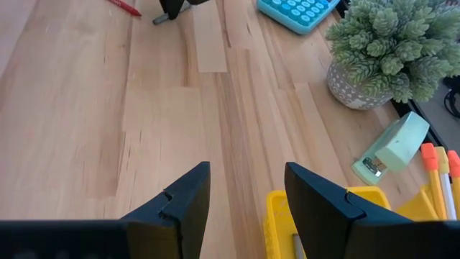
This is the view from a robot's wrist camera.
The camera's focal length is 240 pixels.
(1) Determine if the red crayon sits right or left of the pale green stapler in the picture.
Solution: Left
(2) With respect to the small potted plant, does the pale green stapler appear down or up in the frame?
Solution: Down
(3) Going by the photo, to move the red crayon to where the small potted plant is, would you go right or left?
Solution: Right
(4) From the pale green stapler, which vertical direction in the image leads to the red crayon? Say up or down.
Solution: Up
